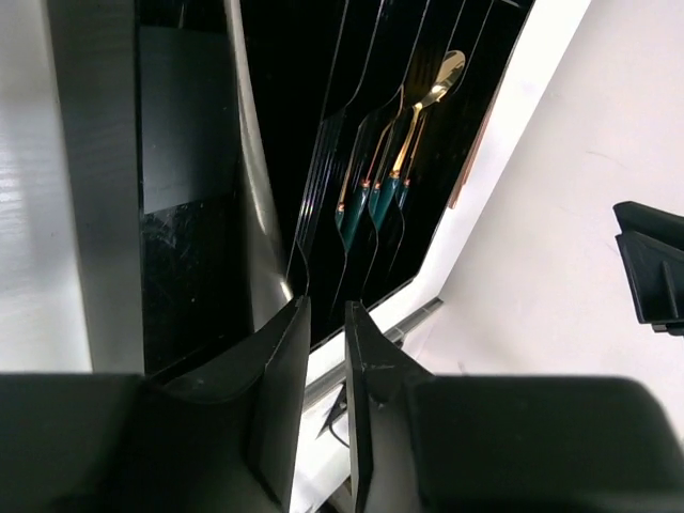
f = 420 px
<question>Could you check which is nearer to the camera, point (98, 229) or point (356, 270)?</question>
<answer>point (98, 229)</answer>
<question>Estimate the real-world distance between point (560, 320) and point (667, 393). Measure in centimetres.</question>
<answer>about 19.7 cm</answer>
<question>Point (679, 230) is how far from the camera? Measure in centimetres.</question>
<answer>about 31.5 cm</answer>
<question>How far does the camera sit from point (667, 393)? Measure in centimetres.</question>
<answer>about 69.9 cm</answer>
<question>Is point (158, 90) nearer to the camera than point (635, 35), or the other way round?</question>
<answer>point (158, 90)</answer>
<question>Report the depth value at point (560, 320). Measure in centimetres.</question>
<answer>about 77.2 cm</answer>
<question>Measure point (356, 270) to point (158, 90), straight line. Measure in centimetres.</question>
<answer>about 22.3 cm</answer>
